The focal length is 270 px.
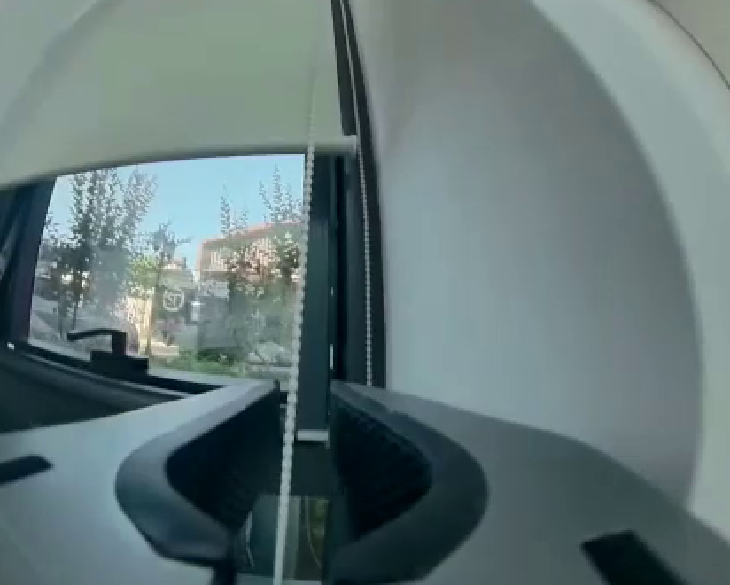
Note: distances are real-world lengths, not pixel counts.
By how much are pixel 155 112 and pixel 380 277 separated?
0.355 m

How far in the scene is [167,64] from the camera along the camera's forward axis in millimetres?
244

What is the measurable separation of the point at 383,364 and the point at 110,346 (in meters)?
0.427

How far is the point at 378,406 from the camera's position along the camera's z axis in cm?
8.8

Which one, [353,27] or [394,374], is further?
[353,27]

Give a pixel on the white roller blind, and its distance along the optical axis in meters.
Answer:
(178, 54), 0.250 meters

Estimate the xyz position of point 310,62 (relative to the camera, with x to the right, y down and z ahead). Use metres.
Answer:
(-0.059, -0.310, 0.281)

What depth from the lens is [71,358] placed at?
0.292m

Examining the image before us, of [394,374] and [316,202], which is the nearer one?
[394,374]

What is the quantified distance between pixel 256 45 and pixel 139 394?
0.511 metres

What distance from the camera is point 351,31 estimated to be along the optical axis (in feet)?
1.005

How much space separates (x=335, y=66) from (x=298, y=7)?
20.1cm

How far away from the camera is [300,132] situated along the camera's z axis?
25.9 cm

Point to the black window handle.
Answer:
[119, 348]

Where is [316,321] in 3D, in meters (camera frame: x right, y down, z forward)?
(-0.051, 0.032, 0.282)

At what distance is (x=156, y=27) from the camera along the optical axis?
0.253m

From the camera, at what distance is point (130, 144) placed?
21.8cm

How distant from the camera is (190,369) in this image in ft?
1.152
